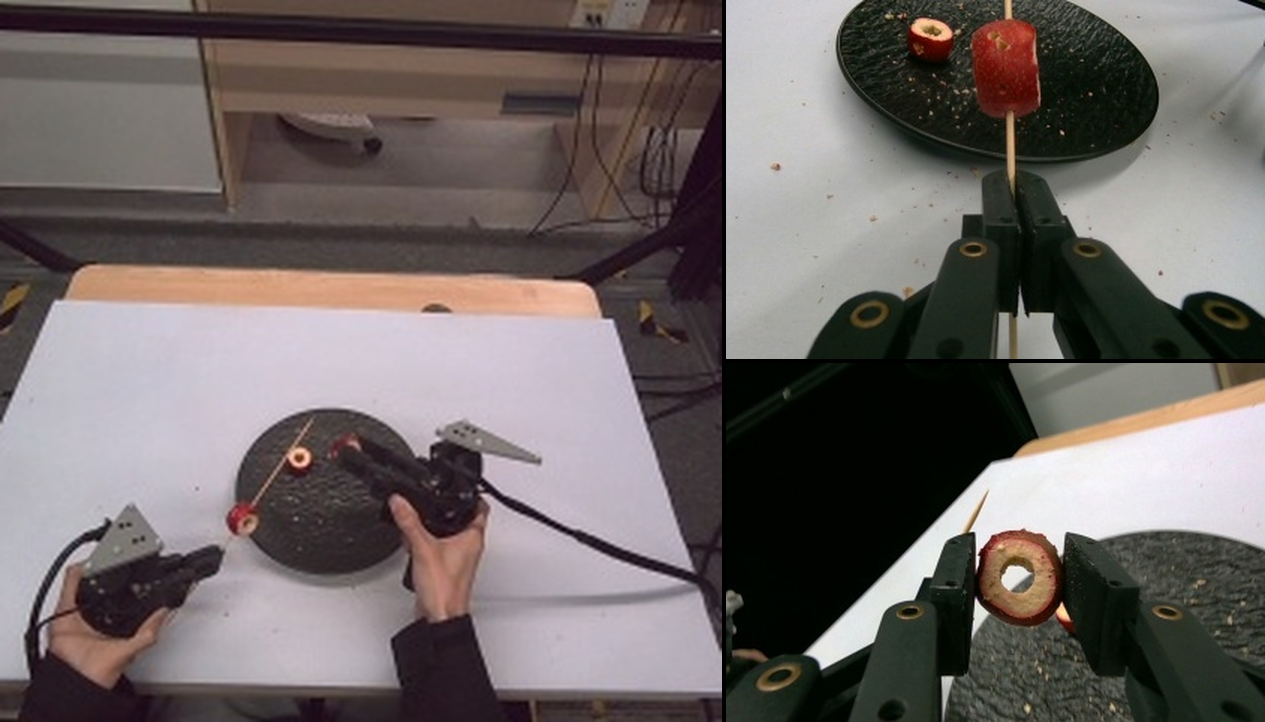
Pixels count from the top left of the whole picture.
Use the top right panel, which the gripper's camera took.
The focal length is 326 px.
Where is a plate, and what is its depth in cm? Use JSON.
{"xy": [1087, 83], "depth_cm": 22.3}
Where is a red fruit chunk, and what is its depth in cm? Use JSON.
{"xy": [1005, 68], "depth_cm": 9.5}
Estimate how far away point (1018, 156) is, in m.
0.15
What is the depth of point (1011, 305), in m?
0.08
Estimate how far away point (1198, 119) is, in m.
0.24
